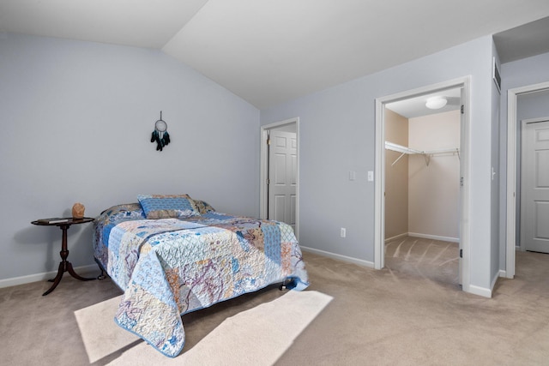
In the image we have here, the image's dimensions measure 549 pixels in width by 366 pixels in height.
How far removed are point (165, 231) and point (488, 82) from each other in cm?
298

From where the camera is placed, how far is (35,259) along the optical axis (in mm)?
2926

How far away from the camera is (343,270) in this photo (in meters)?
3.17

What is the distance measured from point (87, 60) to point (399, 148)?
449 cm

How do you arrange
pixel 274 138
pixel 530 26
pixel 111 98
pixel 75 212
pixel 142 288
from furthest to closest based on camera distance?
pixel 274 138, pixel 111 98, pixel 75 212, pixel 530 26, pixel 142 288

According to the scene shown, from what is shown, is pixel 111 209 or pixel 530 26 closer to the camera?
pixel 530 26

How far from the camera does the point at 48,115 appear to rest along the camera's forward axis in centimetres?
300

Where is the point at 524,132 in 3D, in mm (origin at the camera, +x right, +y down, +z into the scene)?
(3712, -751, 4195)

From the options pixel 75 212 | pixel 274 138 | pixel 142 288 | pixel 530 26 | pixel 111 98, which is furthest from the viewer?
pixel 274 138

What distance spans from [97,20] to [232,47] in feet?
4.51

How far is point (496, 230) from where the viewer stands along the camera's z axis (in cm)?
281

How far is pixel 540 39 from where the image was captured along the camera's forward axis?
2.53 m

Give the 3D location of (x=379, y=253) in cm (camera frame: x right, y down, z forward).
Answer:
(120, 81, 323)

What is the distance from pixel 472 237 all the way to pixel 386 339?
55.5 inches

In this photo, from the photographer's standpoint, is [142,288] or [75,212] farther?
[75,212]

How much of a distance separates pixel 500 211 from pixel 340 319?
2.29 metres

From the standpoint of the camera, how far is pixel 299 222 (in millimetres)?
4145

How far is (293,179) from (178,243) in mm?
3320

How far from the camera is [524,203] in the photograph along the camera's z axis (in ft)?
14.0

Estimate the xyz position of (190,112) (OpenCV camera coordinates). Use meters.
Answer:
(-1.20, -1.00, 4.01)

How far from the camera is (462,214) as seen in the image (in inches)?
102

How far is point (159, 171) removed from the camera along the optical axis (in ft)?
12.3

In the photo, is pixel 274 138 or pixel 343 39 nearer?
pixel 343 39
